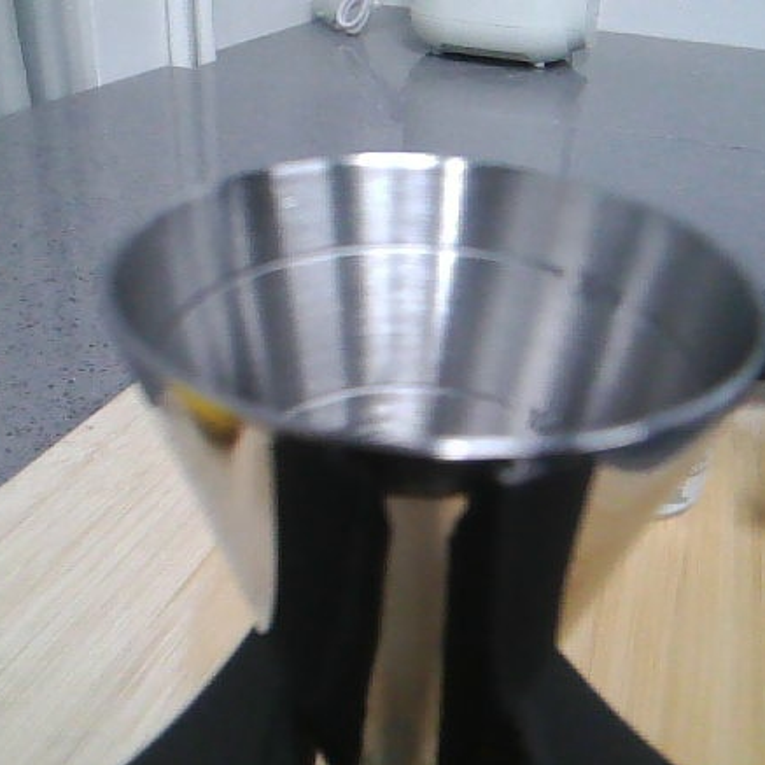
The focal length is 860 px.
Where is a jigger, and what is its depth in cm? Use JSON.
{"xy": [435, 375], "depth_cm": 11.8}
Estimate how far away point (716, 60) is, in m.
1.107
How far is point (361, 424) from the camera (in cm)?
11.2
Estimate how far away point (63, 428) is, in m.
0.322
